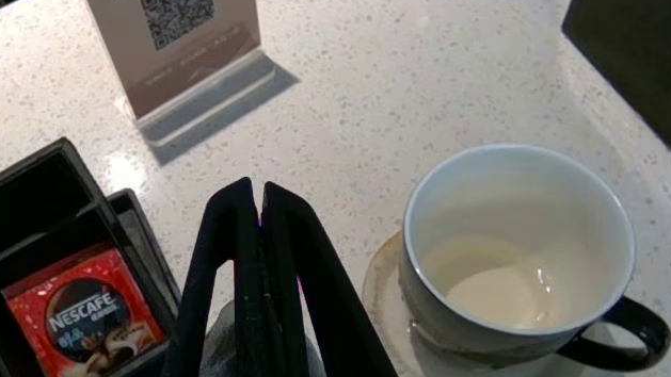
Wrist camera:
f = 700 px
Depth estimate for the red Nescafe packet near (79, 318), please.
approx. 13 in
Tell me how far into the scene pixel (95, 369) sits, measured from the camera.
approx. 13 in
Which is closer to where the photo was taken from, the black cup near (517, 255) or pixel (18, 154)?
the black cup near (517, 255)
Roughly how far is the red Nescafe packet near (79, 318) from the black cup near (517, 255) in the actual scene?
approx. 9 in
